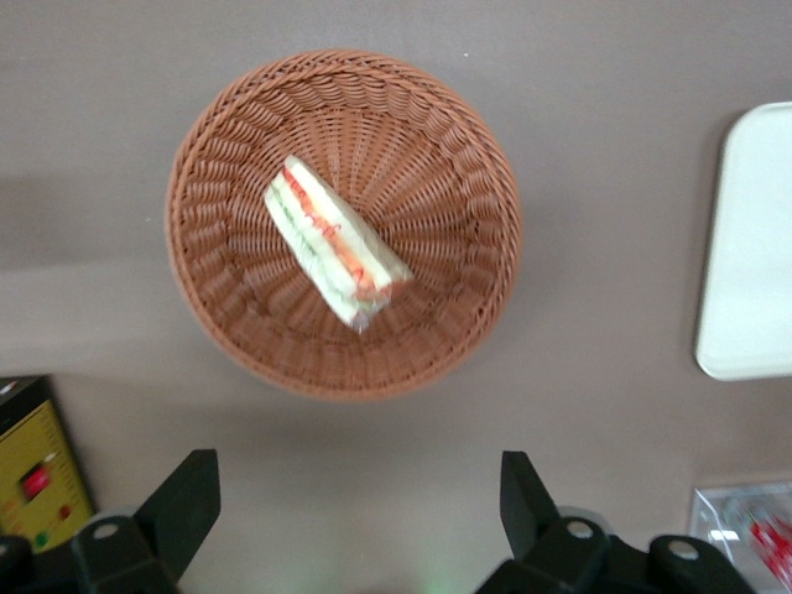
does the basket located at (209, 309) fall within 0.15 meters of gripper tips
nope
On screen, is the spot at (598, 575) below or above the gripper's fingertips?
below
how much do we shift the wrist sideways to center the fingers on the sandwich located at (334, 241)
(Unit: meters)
0.034 left
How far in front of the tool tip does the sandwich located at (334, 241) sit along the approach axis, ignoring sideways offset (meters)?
0.205
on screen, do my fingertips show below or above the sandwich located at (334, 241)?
below
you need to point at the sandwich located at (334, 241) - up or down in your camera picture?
up
